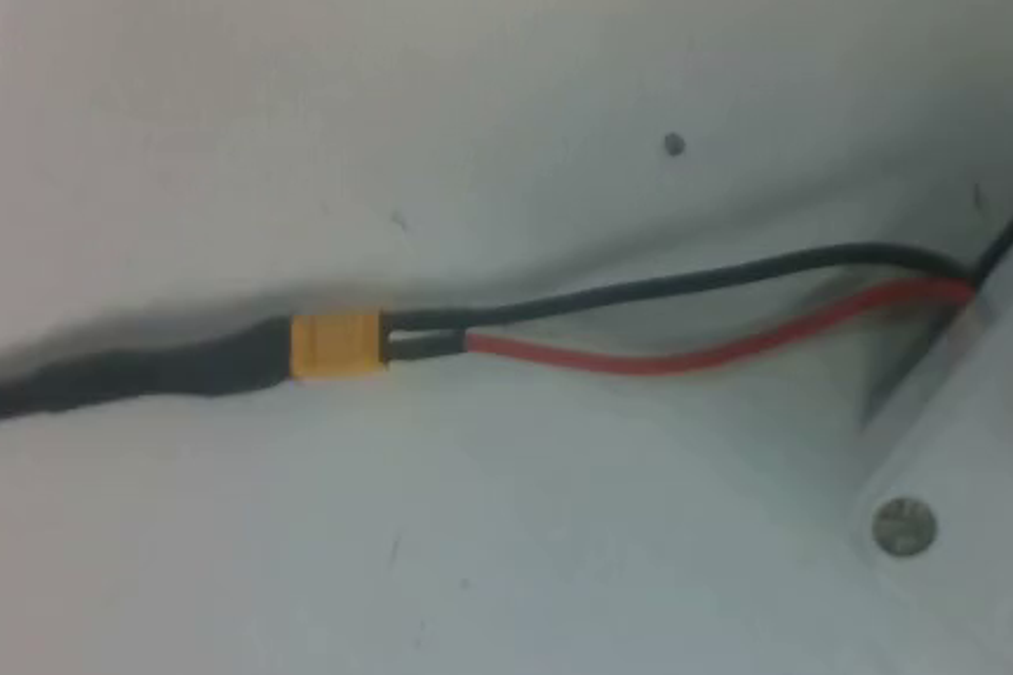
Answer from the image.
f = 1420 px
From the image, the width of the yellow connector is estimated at 1 cm.
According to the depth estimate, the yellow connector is 24 cm from the camera.
